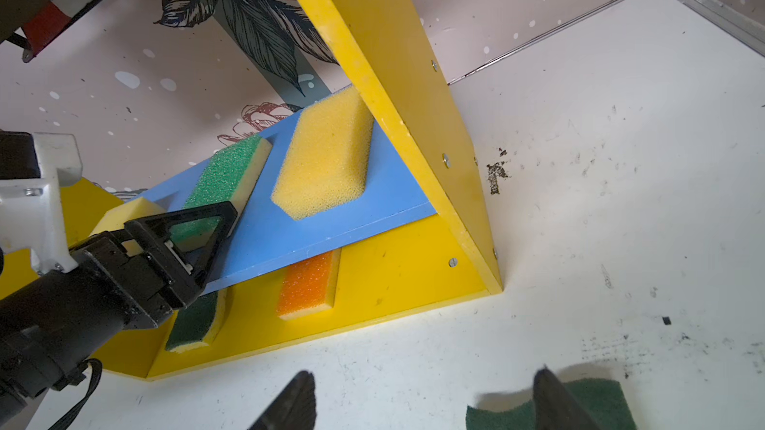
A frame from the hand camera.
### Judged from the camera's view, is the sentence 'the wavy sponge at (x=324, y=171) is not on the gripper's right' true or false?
True

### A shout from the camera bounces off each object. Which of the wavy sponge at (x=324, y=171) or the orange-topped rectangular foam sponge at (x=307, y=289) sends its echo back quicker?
The wavy sponge

